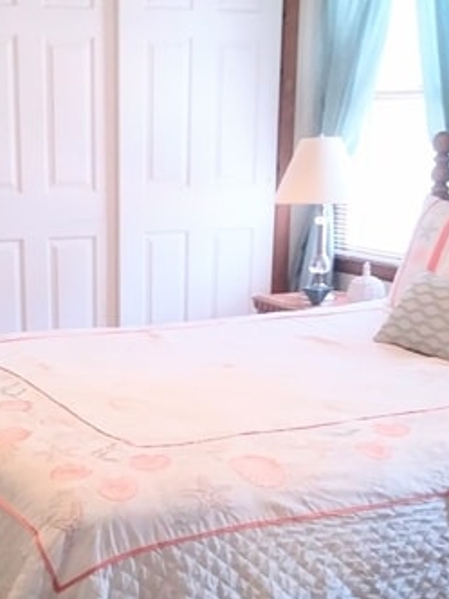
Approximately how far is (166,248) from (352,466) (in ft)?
9.01

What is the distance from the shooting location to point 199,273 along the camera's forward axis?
4946 mm

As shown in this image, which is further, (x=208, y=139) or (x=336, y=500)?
(x=208, y=139)

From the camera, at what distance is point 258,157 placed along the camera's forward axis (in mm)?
5018

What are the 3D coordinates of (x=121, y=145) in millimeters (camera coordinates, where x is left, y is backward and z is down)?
(449, -4669, -661)

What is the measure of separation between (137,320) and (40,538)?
2.93 metres

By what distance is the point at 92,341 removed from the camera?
10.5 feet

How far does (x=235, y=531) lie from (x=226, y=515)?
0.12ft

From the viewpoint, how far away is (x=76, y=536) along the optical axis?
1884 mm

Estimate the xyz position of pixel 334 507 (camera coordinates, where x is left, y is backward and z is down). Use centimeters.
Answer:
(-22, -213, 42)

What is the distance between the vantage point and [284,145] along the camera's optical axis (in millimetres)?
5039

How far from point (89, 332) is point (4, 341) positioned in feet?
0.98

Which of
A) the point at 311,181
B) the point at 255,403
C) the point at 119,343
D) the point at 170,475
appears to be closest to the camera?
the point at 170,475

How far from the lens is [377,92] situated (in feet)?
15.4

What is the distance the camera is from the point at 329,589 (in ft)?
6.90

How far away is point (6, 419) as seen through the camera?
239 centimetres

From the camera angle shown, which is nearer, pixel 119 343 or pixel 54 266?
pixel 119 343

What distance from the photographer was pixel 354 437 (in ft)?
7.67

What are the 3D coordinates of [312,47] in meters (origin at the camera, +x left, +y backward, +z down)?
(-0.39, -5.04, -1.13)

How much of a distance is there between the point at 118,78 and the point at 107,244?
70 centimetres

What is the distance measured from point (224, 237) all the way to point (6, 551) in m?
3.10

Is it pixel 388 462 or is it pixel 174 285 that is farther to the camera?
pixel 174 285

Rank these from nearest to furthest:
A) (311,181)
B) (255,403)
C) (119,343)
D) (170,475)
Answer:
(170,475)
(255,403)
(119,343)
(311,181)
